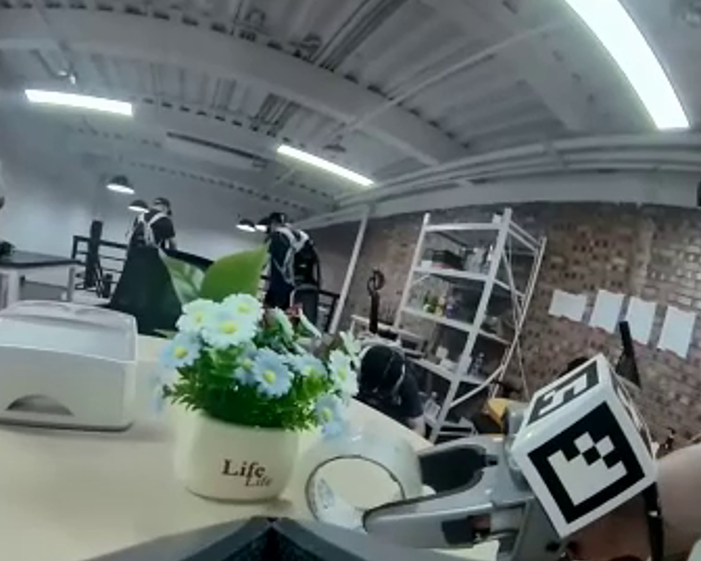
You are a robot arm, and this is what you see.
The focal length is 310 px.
Q: From the camera's viewpoint, is the spot at pixel [122, 278] closer in than the spot at pixel [457, 117]?
A: Yes.
Q: The spot at pixel [468, 361] nearer to the lens than the spot at pixel [347, 103]?
A: Yes.
Q: Tell me how far into the scene the spot at pixel [266, 174] sits, measured from the camera. Report lengths in meters. Digits only.
A: 4.96
Q: In terms of depth, which comes first from the camera: the spot at pixel [74, 511] or the spot at pixel [437, 201]?
A: spot at pixel [74, 511]
Q: Compute the norm of the vector from the spot at pixel [437, 201] to the spot at pixel [122, 278]. Report lengths in meters. Digits only.
A: 3.57
